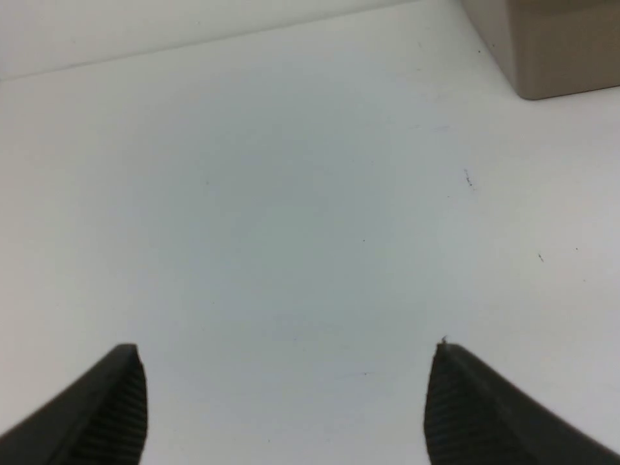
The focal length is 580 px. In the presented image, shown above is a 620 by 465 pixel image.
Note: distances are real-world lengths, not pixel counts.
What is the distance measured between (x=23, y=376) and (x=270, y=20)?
14.91 inches

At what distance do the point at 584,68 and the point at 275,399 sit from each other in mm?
288

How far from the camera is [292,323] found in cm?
29.0

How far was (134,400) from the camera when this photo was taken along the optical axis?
0.106m

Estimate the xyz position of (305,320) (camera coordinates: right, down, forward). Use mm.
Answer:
(-2, 44, 291)

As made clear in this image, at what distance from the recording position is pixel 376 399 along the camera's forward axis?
0.837 feet

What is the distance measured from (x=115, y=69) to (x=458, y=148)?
1.055ft

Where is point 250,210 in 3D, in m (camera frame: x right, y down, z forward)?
(-0.037, -0.014, 0.358)

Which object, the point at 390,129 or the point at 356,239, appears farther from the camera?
the point at 390,129

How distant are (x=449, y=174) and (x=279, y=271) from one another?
12.2 cm

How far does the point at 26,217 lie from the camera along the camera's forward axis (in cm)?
38.2

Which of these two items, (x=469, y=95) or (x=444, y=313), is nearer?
(x=444, y=313)

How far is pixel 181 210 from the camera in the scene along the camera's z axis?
0.366 m

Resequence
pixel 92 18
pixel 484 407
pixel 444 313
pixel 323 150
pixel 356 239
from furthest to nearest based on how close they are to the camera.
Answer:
pixel 92 18 → pixel 323 150 → pixel 356 239 → pixel 444 313 → pixel 484 407

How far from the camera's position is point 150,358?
28.4 centimetres

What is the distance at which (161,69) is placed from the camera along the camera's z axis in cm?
51.0

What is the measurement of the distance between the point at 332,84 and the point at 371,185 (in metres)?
0.128

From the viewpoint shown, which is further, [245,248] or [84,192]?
[84,192]

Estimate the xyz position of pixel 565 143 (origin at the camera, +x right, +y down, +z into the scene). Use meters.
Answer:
(0.155, -0.054, 0.368)

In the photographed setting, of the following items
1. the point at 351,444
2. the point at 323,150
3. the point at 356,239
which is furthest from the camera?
the point at 323,150

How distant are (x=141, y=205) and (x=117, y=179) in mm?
39

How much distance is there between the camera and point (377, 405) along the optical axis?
0.253 metres

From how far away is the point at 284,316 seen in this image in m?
0.294
